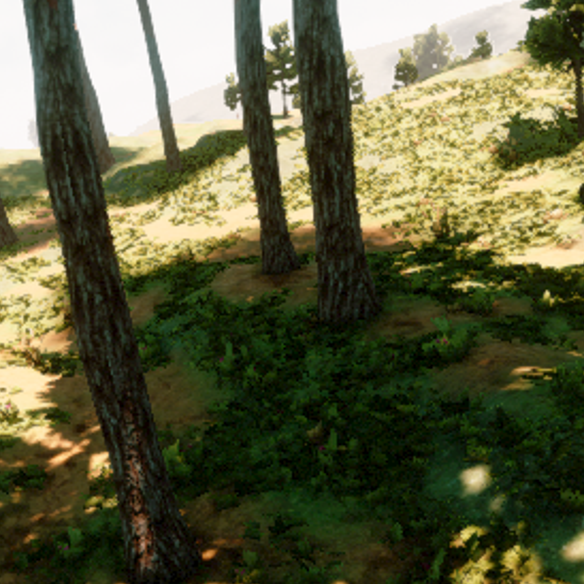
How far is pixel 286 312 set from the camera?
1394cm

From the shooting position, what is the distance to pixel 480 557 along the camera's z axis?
677 centimetres

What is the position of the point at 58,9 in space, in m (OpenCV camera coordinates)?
(-2.08, -2.46, 6.06)

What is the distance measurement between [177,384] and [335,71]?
5.97 metres

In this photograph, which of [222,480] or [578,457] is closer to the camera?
[578,457]

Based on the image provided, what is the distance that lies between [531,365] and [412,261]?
26.1 feet

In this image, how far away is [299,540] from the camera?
7439 mm

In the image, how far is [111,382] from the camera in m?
6.66

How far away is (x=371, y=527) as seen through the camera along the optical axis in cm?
757

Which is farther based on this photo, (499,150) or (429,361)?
(499,150)

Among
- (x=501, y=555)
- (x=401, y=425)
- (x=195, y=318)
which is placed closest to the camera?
(x=501, y=555)

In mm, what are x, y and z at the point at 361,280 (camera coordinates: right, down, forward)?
(1086, -130, 12532)

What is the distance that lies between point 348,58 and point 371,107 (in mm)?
35057

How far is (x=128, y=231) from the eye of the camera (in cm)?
2407

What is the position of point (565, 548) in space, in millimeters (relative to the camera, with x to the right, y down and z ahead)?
(2371, 2332, 6517)

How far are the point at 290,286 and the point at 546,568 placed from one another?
371 inches

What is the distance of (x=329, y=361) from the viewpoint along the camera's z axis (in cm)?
1138

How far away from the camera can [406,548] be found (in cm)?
699

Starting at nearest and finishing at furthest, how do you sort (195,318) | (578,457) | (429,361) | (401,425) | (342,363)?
1. (578,457)
2. (401,425)
3. (429,361)
4. (342,363)
5. (195,318)

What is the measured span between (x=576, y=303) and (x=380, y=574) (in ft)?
23.2

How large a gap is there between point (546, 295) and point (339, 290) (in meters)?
3.26

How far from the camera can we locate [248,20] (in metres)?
15.5

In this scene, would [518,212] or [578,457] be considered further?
[518,212]
